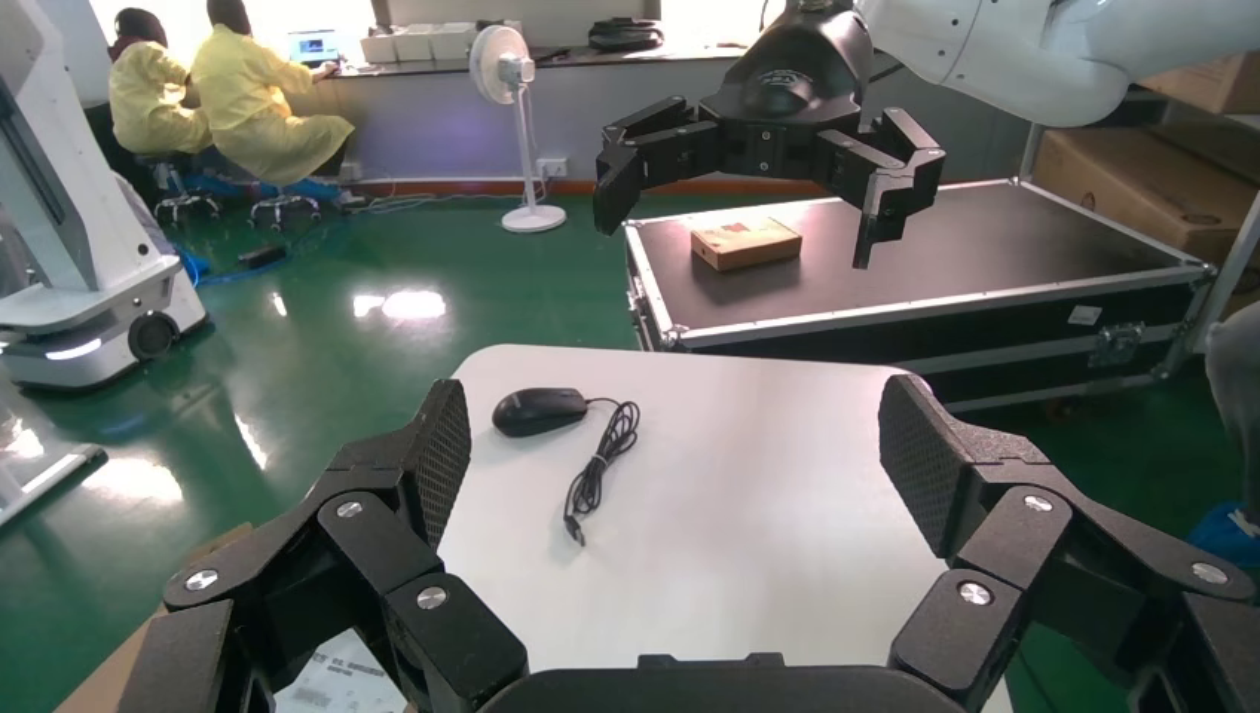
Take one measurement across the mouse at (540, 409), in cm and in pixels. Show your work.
Physical size ≈ 10.6 cm
Opposite edges: (492, 419), (585, 401)
Size in pixels = √((585 - 492)² + (419 - 401)²) = 95 px
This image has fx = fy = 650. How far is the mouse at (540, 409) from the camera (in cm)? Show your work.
Depth = focal length · physical size / size in pixels = 650 · 10.6 / 95 = 72.5 cm
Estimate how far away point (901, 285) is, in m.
1.521
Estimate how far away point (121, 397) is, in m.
2.123
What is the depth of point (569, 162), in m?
3.617
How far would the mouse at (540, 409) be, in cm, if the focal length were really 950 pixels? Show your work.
Depth = focal length · physical size / size in pixels = 950 · 10.6 / 95 = 106.0 cm
